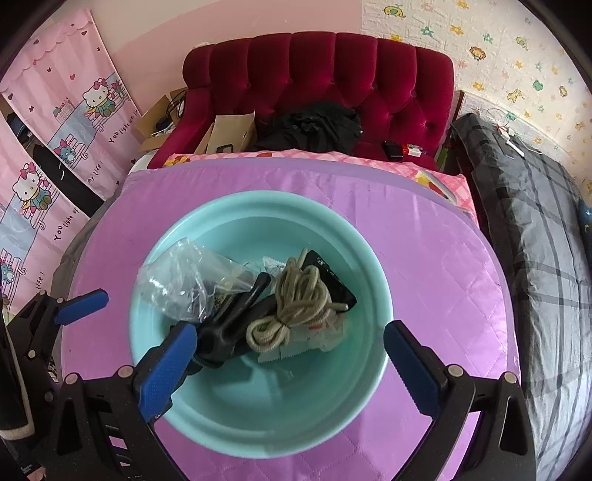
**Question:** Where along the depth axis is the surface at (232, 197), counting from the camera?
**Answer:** Roughly 24.6 cm.

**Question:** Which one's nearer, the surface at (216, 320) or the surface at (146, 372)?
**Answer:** The surface at (146, 372).

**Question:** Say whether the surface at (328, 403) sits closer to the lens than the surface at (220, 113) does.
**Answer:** Yes.

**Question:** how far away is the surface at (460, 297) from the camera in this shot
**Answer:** Roughly 24.8 cm.

